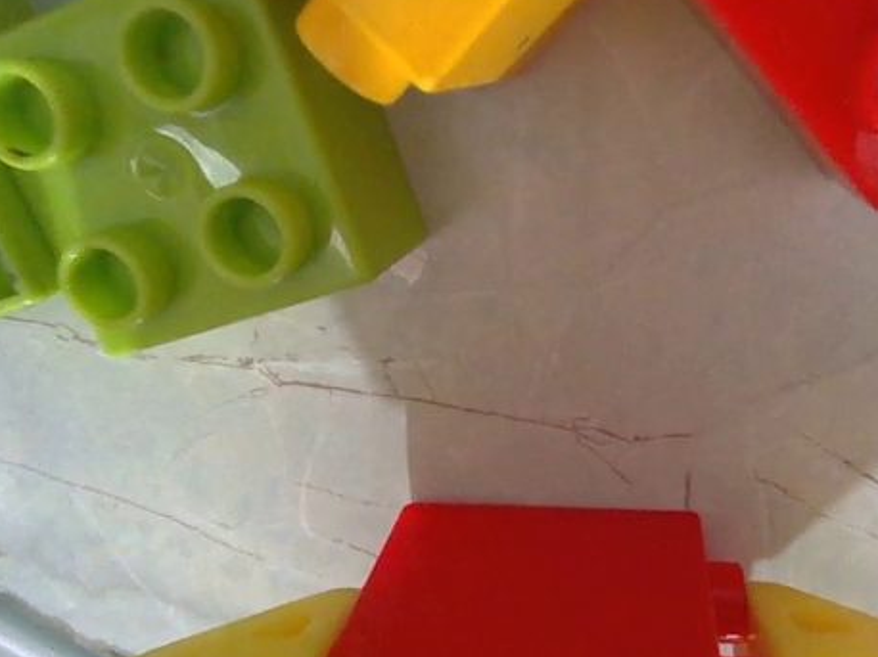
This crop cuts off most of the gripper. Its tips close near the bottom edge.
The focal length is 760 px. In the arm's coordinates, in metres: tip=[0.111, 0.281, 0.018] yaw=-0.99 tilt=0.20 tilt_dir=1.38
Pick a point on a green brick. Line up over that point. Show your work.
Green brick: at (183, 169)
Spot straight below the gripper: (547, 627)
Error right in the image ≈ -0.031 m
Error up in the image ≈ 0.056 m
Image right, in the arm's axes = (cos(yaw), sin(yaw)) = (cos(-0.99), sin(-0.99)) = (0.549, -0.836)
Image up, in the arm's axes = (-sin(yaw), cos(yaw)) = (0.836, 0.549)
Move = error right * image right + error up * image up = -0.031 * (0.549, -0.836) + 0.056 * (0.836, 0.549) = (0.030, 0.057) m
Target = tip + move = (0.111, 0.281) + (0.030, 0.057) = (0.141, 0.338) m
Distance to move = sqrt(0.030^2 + 0.057^2) = 0.064 m
Already lined up (within 0.02 m)? 0.064 >= 0.02, so no
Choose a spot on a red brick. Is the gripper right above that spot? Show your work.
Red brick: at (545, 631)
Spot straight below the gripper: (547, 627)
Error right in the image ≈ 0.001 m
Error up in the image ≈ 0.011 m
Image right, in the arm's axes = (cos(yaw), sin(yaw)) = (cos(-0.99), sin(-0.99)) = (0.549, -0.836)
Image up, in the arm's axes = (-sin(yaw), cos(yaw)) = (0.836, 0.549)
Move = error right * image right + error up * image up = 0.001 * (0.549, -0.836) + 0.011 * (0.836, 0.549) = (0.010, 0.005) m
Target = tip + move = (0.111, 0.281) + (0.010, 0.005) = (0.121, 0.286) m
Distance to move = sqrt(0.010^2 + 0.005^2) = 0.011 m
Lined up (within 0.02 m)? 0.011 < 0.02, so yes
